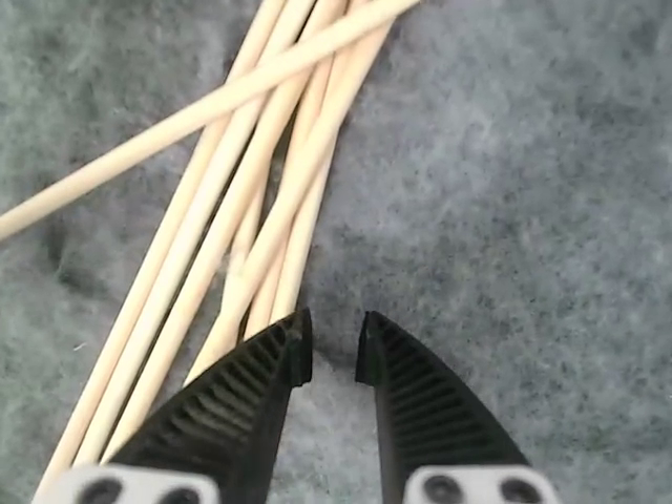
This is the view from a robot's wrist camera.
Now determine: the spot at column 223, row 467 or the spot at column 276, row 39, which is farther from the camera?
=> The spot at column 276, row 39.
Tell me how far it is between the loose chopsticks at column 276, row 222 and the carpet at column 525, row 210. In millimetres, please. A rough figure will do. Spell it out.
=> Sixty-five millimetres.
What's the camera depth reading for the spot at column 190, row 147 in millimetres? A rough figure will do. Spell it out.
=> One hundred twenty-eight millimetres.
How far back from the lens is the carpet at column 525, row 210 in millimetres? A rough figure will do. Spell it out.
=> One hundred twenty-three millimetres.
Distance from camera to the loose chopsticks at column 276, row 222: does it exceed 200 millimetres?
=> Nope.
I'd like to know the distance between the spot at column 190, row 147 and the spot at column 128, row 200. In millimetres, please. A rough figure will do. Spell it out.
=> Twenty-three millimetres.
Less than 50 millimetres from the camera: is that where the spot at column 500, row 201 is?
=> Nope.
